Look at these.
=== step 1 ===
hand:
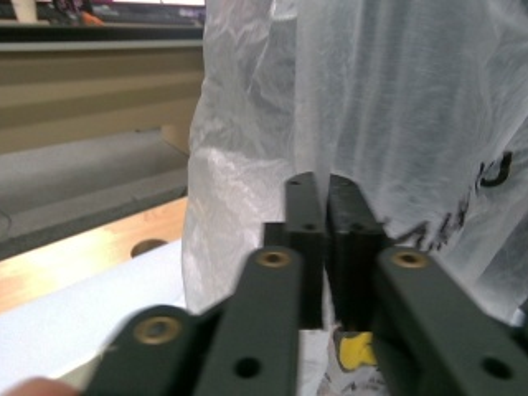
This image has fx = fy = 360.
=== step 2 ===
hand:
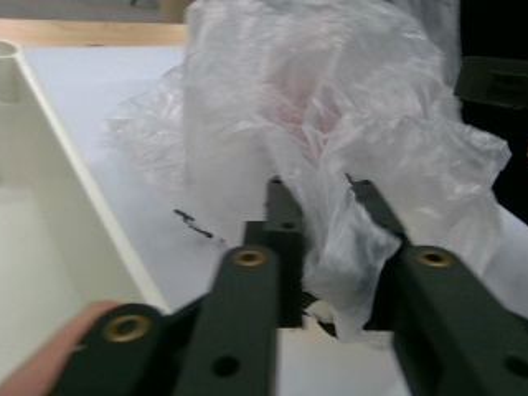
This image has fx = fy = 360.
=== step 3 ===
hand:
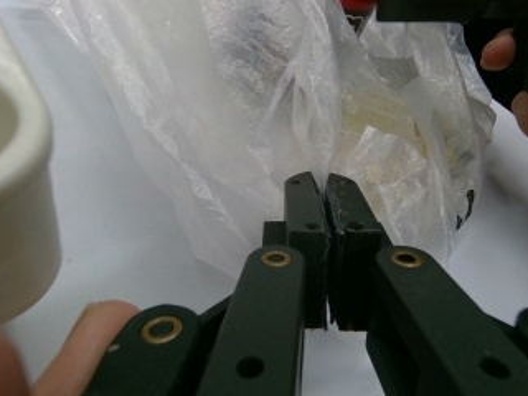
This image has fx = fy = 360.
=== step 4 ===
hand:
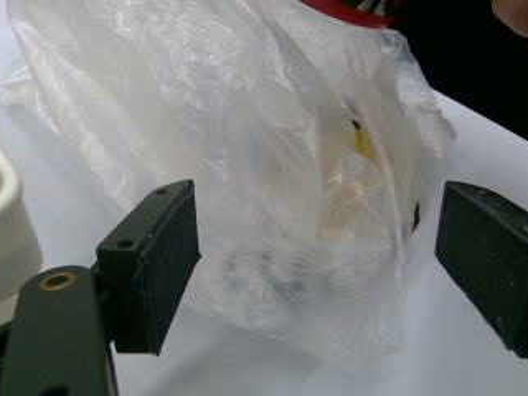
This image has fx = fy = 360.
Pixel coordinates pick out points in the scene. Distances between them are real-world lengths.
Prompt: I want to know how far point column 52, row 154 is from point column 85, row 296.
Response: 155 mm

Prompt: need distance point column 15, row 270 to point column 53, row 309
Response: 20 mm

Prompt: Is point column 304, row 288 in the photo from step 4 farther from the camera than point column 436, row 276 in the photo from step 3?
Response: yes

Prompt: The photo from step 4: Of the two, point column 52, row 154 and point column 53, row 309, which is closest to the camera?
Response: point column 53, row 309

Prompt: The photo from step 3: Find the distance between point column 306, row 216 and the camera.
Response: 85 mm

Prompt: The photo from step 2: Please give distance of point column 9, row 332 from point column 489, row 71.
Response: 275 mm

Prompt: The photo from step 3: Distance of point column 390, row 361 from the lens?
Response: 67 mm

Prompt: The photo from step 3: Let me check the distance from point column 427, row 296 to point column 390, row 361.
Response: 17 mm

